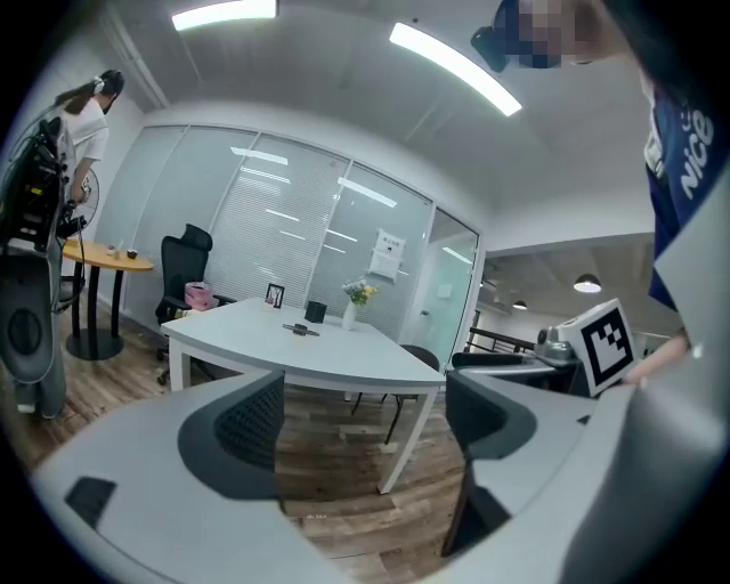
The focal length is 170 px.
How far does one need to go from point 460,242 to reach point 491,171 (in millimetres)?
1473

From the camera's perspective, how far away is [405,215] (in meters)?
1.85

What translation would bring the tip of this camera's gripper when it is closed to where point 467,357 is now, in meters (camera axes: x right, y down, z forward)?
(0.115, 0.029, 0.078)

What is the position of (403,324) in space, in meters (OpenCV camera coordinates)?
(0.399, 0.369, 1.883)

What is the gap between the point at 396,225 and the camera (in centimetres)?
181.6

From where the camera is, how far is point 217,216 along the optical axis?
4.141 feet

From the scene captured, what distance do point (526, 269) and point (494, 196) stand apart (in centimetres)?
171.2

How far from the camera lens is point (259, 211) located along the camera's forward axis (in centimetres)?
139.1

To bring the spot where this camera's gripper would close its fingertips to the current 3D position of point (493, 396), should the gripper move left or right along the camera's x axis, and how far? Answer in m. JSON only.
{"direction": "right", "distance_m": 0.039}

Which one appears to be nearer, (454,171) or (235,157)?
(235,157)

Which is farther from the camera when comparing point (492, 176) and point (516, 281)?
point (516, 281)

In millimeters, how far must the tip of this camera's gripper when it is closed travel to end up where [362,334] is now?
968

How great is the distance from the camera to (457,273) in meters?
2.23

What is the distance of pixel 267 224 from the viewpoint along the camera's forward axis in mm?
1424

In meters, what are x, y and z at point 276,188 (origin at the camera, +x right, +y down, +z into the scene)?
(-0.887, -1.006, 1.423)

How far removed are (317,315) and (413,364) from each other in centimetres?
61.7

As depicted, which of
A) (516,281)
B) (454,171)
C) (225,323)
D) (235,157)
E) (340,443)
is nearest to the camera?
(225,323)

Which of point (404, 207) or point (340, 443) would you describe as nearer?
point (340, 443)

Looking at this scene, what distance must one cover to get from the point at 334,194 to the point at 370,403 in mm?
2119

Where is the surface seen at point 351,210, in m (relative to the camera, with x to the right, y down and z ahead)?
(-0.160, -0.833, 1.663)

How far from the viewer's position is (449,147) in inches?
77.44

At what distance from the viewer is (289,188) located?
4.792ft

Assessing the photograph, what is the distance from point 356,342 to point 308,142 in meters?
2.04

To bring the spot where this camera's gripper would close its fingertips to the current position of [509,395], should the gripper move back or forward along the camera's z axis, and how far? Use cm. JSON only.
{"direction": "back", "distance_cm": 6.3}

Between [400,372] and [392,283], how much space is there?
4.273 feet

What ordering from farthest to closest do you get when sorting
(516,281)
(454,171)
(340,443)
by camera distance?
(516,281) > (454,171) > (340,443)

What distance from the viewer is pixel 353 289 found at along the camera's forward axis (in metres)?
1.03
